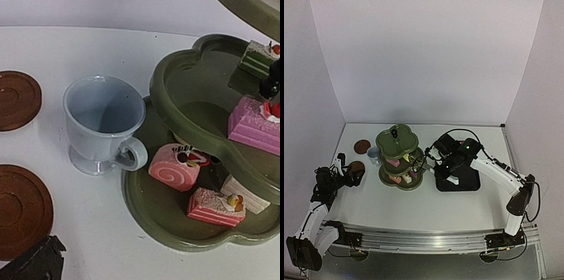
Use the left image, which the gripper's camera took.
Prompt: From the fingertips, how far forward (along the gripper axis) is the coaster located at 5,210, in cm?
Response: Estimated 10.3 centimetres.

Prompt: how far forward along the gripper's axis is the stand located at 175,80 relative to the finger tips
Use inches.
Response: 7.9 inches or so.

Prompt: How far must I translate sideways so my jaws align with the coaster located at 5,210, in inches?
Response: Approximately 7.1 inches left.

